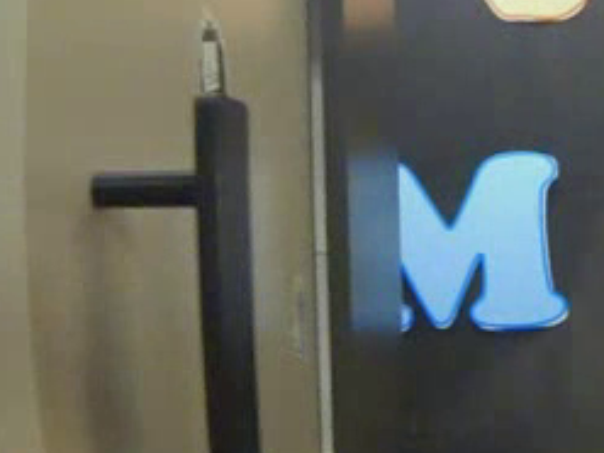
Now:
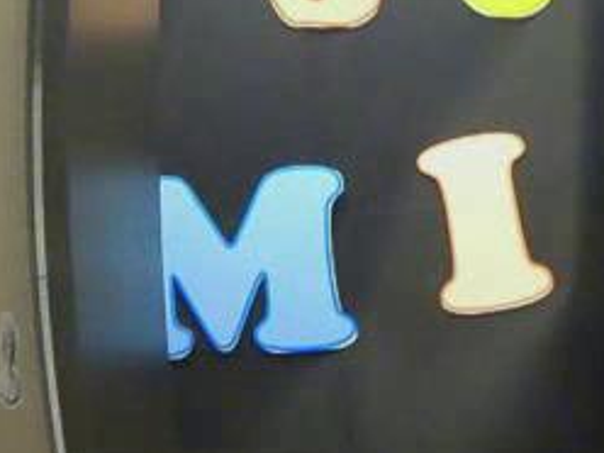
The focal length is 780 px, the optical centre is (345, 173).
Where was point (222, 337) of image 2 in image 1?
[440, 314]
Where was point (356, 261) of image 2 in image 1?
[569, 243]
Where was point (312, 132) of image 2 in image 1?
[528, 120]
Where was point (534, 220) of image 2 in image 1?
out of view
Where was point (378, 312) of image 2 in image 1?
[588, 292]
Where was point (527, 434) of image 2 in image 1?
out of view
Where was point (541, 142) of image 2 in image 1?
out of view
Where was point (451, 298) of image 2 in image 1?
out of view
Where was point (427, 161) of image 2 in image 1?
out of view
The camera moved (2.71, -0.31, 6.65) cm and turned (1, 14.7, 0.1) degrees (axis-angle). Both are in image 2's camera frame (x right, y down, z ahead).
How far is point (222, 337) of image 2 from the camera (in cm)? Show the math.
Same point in image 1: (440, 314)
Lens distortion: too large to triangulate
Depth by eye ≈ 105.8 cm
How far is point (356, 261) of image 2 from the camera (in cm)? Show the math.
Same point in image 1: (569, 243)
Lens distortion: too large to triangulate
Depth by eye ≈ 109.6 cm
